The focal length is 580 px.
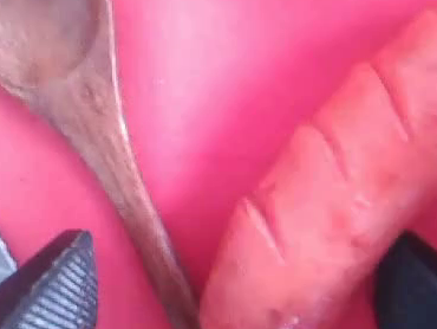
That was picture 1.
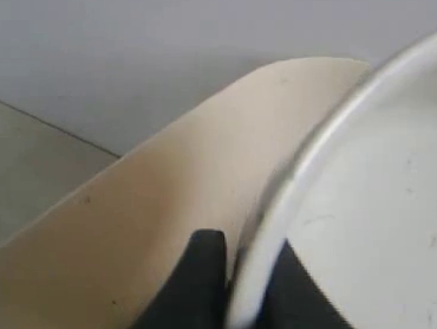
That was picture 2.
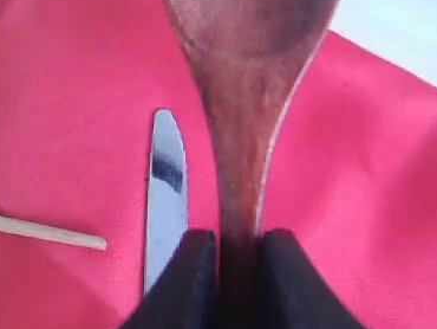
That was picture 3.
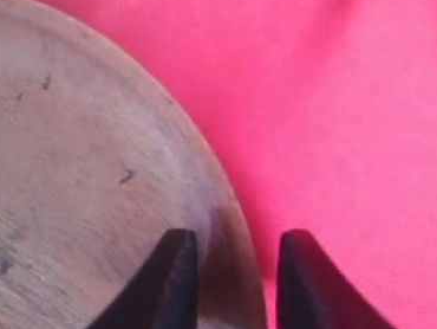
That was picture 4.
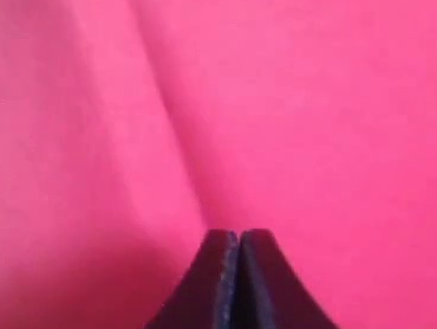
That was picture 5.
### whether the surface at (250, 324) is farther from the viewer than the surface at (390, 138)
Nope

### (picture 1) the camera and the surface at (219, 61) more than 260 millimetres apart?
Nope

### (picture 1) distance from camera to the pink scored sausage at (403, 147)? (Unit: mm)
98 millimetres

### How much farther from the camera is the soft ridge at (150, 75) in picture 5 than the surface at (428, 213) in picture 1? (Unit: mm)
25 millimetres

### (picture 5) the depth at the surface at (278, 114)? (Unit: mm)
143 millimetres

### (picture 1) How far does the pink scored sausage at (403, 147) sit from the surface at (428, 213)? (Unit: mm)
25 millimetres

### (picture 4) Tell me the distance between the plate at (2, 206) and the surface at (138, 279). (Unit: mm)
56 millimetres

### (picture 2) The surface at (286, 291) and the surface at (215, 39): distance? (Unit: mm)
253 millimetres

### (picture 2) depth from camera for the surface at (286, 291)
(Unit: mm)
92 millimetres

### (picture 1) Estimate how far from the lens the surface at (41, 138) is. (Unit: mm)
138 millimetres

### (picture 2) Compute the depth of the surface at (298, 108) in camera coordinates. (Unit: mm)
291 millimetres

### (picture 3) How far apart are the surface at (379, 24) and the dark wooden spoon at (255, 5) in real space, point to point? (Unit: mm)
171 millimetres

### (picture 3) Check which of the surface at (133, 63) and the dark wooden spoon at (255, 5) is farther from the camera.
The surface at (133, 63)

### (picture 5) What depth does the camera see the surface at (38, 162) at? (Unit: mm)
143 millimetres

